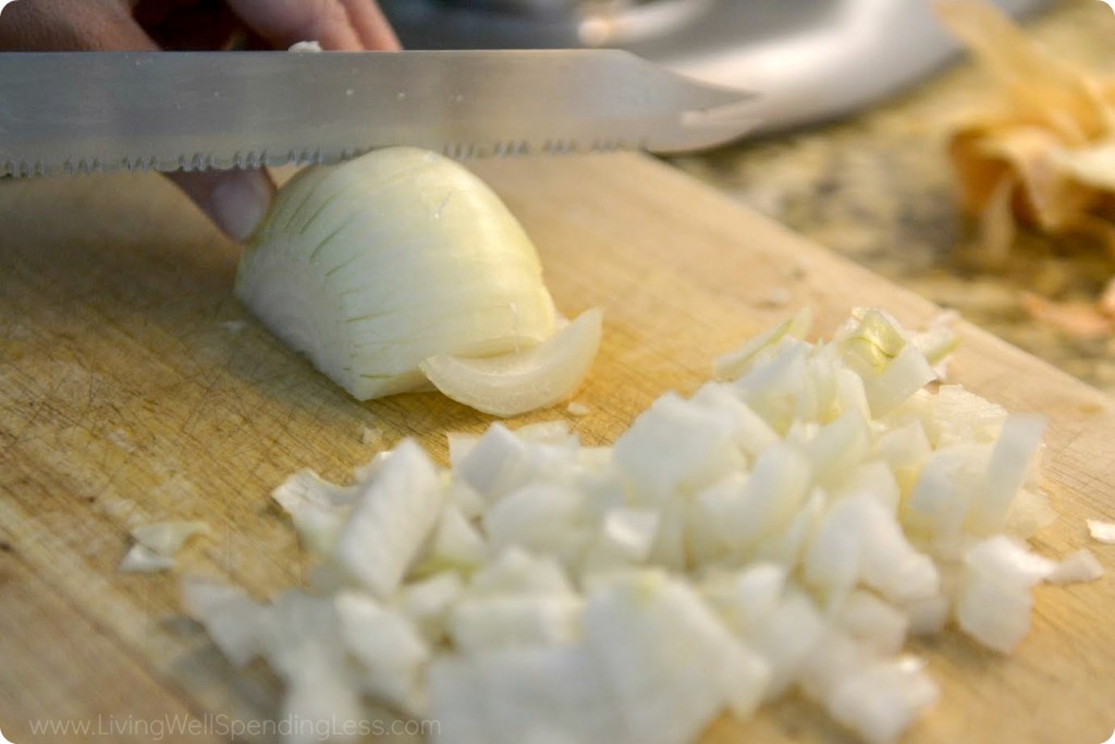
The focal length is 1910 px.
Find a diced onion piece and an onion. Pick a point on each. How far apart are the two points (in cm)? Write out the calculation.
Diced onion piece: pixel (519, 372), depth ~ 42.7 cm
Onion: pixel (411, 284), depth ~ 42.0 cm
Offset across the image ~ 3.1 cm
Depth offset = 42.7 - 42.0 = 0.7 cm
Straight-line distance = sqrt(offset across the image**2 + depth offset**2) = sqrt(3.1**2 + 0.7**2) = 3.2 cm
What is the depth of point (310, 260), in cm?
43.3
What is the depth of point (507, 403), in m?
0.42
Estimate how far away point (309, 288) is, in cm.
43.3
